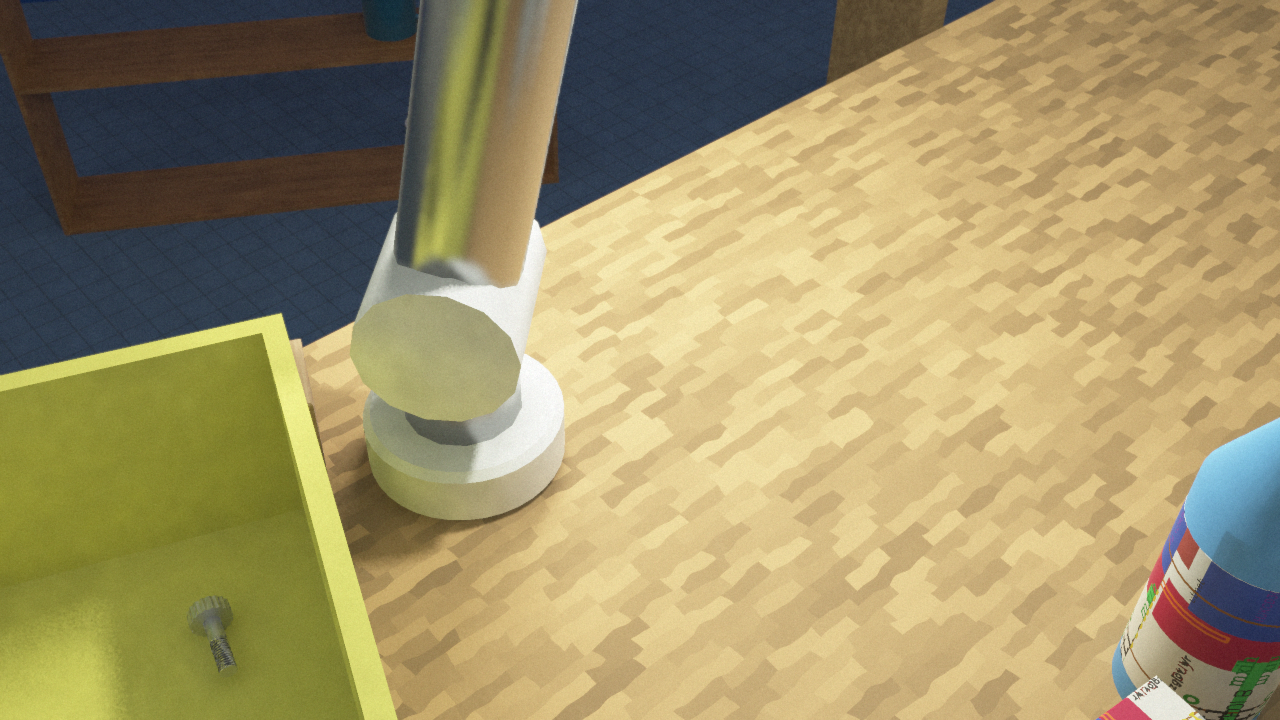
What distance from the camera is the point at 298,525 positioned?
0.634 metres

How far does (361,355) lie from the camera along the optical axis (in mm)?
578

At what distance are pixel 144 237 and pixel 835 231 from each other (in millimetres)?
1755

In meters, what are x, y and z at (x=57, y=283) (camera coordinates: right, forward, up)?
(-0.981, 2.166, 0.129)

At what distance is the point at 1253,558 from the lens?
18.91 inches

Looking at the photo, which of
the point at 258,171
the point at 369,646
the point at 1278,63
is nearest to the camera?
the point at 369,646

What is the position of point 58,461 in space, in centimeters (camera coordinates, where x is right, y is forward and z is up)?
(-25.6, 56.7, -4.5)

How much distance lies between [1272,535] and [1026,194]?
425 mm

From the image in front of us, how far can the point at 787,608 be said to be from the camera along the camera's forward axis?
0.607 meters

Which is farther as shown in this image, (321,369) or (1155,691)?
(321,369)

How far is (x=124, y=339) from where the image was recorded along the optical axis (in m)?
2.067

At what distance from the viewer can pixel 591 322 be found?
75.5 cm

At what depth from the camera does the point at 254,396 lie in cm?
58.4

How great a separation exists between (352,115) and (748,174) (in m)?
1.852

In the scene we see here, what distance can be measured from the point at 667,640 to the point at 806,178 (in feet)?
1.268

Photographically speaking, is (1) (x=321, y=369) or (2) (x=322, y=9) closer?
(1) (x=321, y=369)

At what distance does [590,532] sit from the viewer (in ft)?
2.095

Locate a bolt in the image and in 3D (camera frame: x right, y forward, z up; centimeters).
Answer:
(214,626), at (-19.0, 57.3, -11.9)
